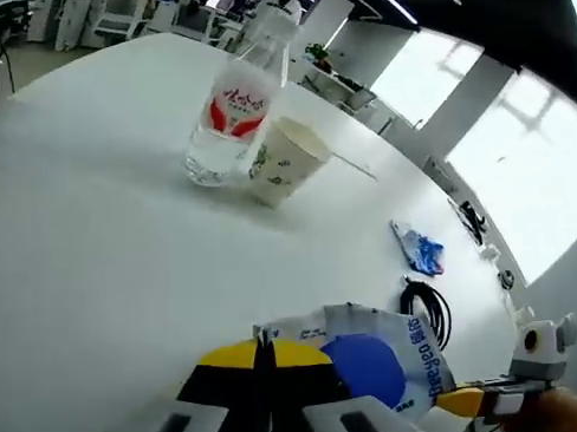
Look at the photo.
Which one's nearer, pixel (426, 130) or pixel (374, 45)?

Pixel (426, 130) is the nearer one.

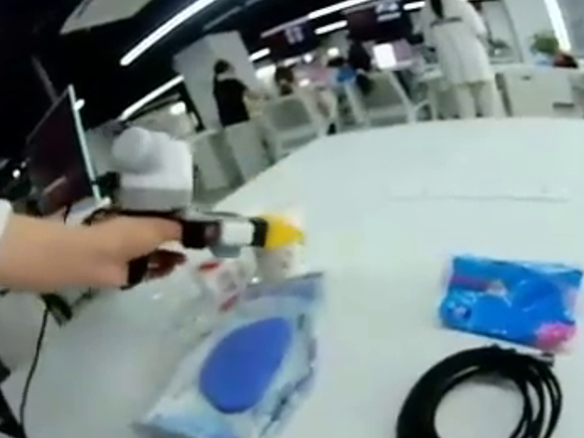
Which one's nearer, pixel (381, 16) or pixel (226, 428)?

Pixel (226, 428) is the nearer one.

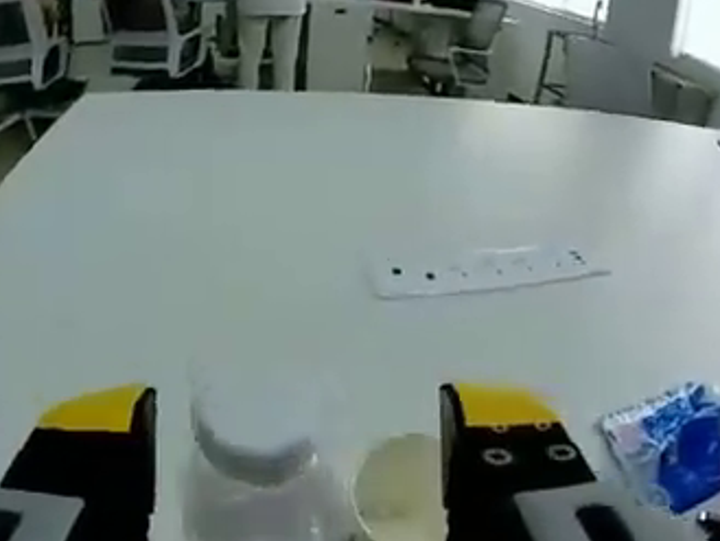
Which one's nearer, pixel (355, 88) or pixel (377, 288)?

Pixel (377, 288) is the nearer one.

